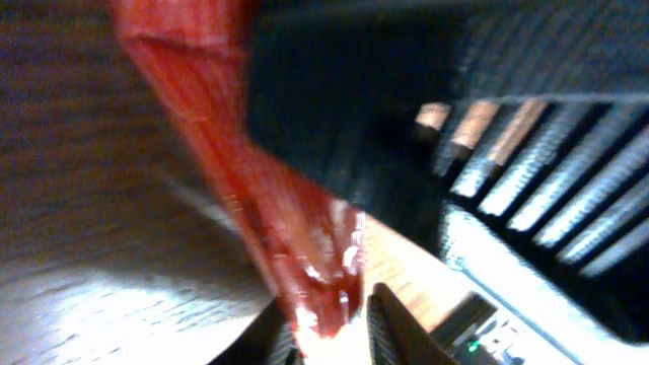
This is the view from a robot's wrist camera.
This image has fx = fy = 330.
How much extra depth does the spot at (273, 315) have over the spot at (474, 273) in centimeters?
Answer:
2.3 centimeters
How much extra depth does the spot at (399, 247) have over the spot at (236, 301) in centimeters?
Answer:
5.4 centimeters
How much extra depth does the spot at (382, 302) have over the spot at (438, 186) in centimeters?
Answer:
3.3 centimeters
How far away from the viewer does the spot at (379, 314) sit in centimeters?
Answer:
7.3 centimeters
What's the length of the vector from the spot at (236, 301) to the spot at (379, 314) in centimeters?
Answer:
3.3 centimeters
